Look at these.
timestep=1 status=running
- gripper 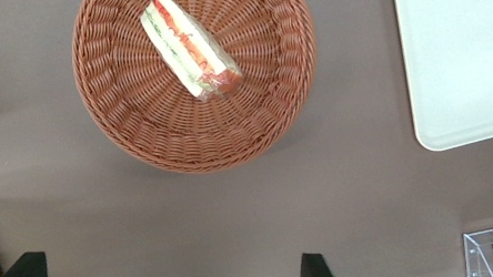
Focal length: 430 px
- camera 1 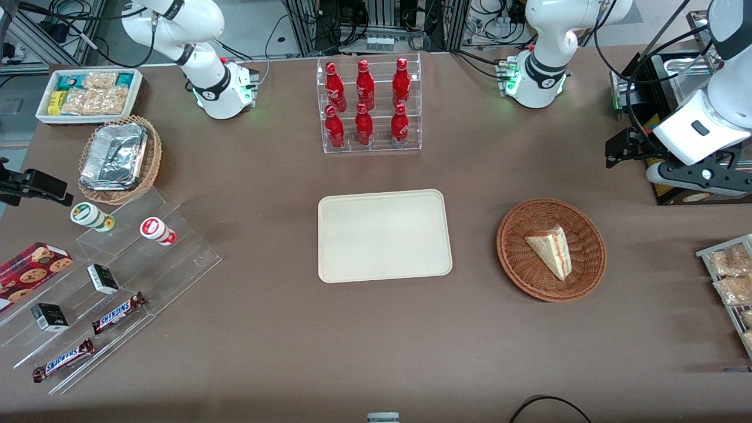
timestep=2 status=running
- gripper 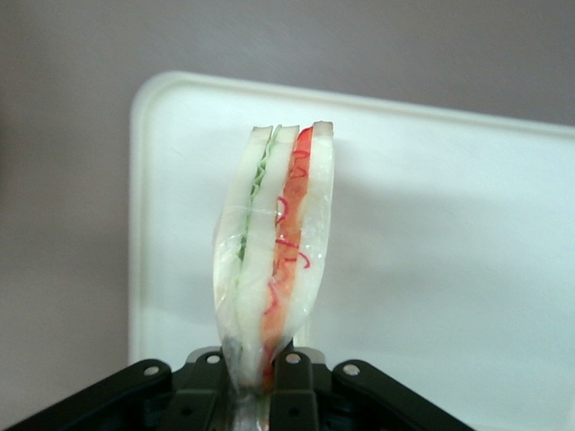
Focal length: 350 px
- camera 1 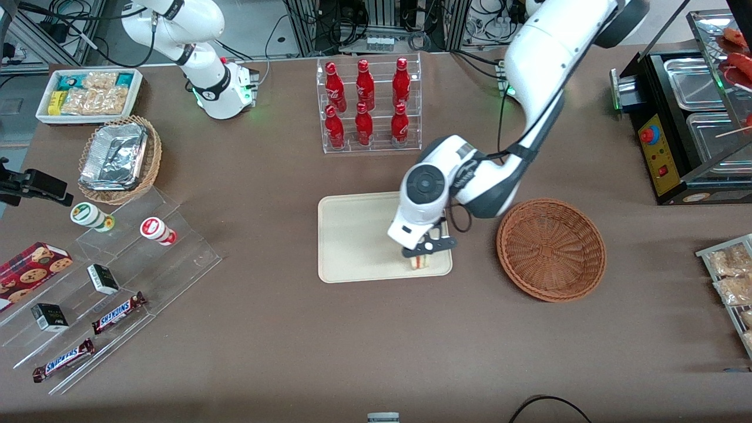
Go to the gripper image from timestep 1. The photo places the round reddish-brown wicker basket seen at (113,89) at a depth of 56.4 cm.
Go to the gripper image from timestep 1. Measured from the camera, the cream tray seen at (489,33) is 56.5 cm away.
